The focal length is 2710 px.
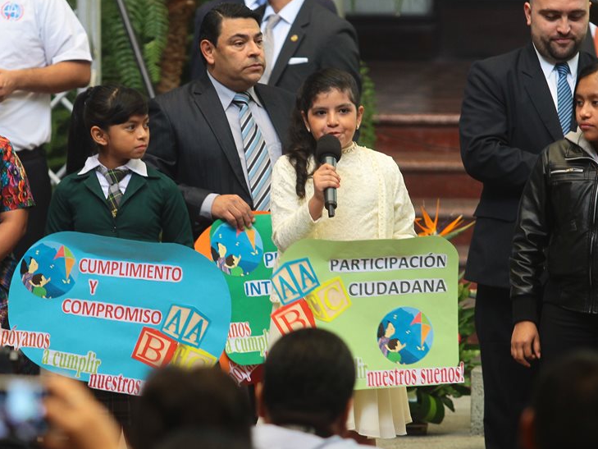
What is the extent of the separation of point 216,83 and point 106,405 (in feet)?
5.96

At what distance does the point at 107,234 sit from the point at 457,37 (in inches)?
616

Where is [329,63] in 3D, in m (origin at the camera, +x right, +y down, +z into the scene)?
(0.14, -0.76, 12.85)

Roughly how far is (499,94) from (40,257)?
208cm

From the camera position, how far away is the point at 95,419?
4.61 meters

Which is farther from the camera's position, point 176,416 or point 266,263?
point 266,263

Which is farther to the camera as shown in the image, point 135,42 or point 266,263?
point 135,42

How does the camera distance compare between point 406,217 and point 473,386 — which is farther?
point 473,386

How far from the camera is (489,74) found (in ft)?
36.1

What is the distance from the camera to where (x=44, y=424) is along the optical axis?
456cm

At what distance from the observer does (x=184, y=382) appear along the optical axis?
5.86 meters

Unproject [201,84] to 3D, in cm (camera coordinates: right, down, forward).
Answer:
(-42, -59, 1155)

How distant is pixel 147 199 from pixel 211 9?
79.1 inches

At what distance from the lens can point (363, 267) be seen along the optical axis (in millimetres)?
9986

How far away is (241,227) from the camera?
35.2ft

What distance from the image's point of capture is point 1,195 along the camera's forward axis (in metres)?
10.4

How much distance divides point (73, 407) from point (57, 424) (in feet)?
0.14

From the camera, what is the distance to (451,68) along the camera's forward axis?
24.9 meters

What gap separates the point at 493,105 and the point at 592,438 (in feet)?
18.4

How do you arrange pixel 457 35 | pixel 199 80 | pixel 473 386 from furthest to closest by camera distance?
pixel 457 35 → pixel 473 386 → pixel 199 80

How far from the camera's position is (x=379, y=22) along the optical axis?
1007 inches

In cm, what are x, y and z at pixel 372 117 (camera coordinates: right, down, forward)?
(51, -74, 1877)

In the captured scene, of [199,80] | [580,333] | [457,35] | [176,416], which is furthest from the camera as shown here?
[457,35]
